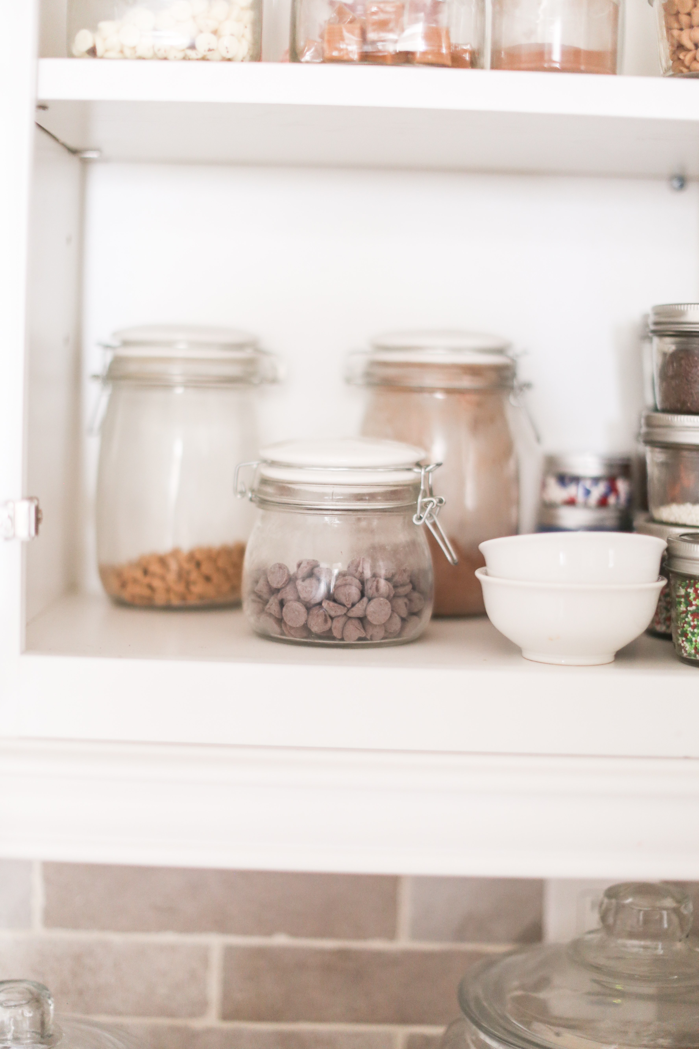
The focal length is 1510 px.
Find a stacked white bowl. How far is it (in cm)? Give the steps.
Position in the image: (572, 593)
Edges: (484, 597), (662, 587)
Size in pixels = √((662 - 484)² + (597 - 587)²) = 178 px
Real size ≈ 10.2 cm
Distance from the camera = focal length · real size / size in pixels = 1510 · 10.2 / 178 = 86.5 cm
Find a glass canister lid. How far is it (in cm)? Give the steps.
Position in the image: (188, 356)
Edges: (104, 345), (276, 360)
Size in pixels = √((276 - 104)² + (360 - 345)²) = 173 px
Real size ≈ 11.4 cm
Distance from the camera = focal length · real size / size in pixels = 1510 · 11.4 / 173 = 99.5 cm
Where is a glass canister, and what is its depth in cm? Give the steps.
Position in the image: (457, 436)
Edges: (423, 332), (484, 611)
Size in pixels = √((484 - 423)² + (611 - 332)²) = 286 px
Real size ≈ 18.7 cm
Distance from the camera = focal length · real size / size in pixels = 1510 · 18.7 / 286 = 98.7 cm
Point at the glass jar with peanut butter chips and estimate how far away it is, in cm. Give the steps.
Position in the image: (176, 464)
Edges: (161, 606), (191, 327)
Size in pixels = √((191 - 161)² + (606 - 327)²) = 281 px
Real size ≈ 18.7 cm
Distance from the camera = focal length · real size / size in pixels = 1510 · 18.7 / 281 = 100.5 cm
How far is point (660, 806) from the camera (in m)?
0.839
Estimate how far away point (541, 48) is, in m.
0.877
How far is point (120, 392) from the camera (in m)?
1.014
